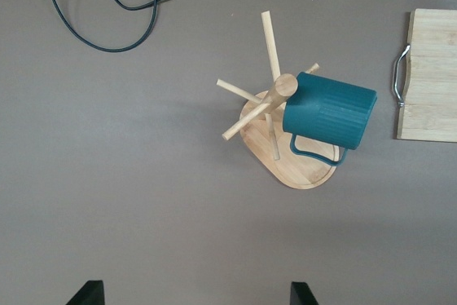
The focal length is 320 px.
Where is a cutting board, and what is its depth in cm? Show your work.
Position in the image: (434, 114)
Opposite edges: (436, 140), (440, 10)
Apparent size = √((440 − 436)² + (140 − 10)²) = 130 px
Actual size ≈ 23.9 cm
Distance from the camera = focal length × actual size / apparent size = 320 × 23.9 / 130 = 58.8 cm
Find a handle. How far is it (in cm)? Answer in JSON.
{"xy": [406, 49], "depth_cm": 59.2}
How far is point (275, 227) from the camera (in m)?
0.649
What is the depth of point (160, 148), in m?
0.643
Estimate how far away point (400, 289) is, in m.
0.651
